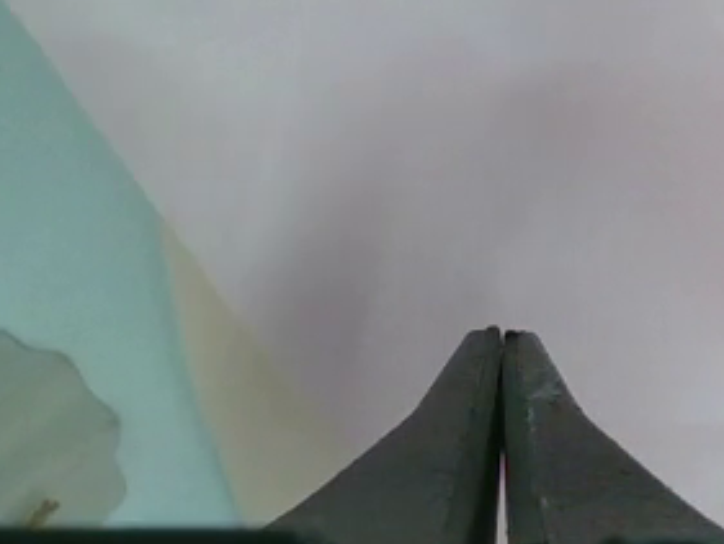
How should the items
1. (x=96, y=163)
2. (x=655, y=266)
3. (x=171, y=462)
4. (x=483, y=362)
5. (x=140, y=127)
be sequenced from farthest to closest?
(x=171, y=462) > (x=96, y=163) > (x=655, y=266) > (x=140, y=127) > (x=483, y=362)

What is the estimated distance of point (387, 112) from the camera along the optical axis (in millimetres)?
269

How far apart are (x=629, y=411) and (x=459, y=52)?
4.61 inches

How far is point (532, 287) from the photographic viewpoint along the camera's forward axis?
0.958ft

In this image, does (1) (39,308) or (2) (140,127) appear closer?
(2) (140,127)

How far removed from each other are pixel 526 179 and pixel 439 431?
0.620 ft

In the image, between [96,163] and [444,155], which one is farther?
[96,163]

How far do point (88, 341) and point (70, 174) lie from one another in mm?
53

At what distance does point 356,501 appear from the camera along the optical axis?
0.09 meters

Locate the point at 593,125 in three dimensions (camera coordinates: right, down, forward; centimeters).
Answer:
(6.5, -4.1, 27.6)

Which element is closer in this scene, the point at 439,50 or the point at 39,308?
the point at 439,50

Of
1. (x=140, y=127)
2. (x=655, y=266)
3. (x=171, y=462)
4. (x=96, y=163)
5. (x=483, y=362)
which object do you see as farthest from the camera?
(x=171, y=462)

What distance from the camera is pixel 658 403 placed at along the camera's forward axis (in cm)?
29.3

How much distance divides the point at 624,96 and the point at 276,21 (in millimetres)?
96

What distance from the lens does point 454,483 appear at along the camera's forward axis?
9.0cm

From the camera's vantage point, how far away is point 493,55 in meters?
0.27

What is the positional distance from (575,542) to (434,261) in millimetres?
217

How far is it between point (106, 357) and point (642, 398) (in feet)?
0.55

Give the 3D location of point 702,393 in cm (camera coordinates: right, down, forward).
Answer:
(10.0, 3.6, 28.9)

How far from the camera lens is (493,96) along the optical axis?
0.893 feet

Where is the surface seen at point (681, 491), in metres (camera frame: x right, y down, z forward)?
(0.097, 0.066, 0.298)

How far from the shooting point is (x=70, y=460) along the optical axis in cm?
31.0

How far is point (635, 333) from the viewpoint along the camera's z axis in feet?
0.95
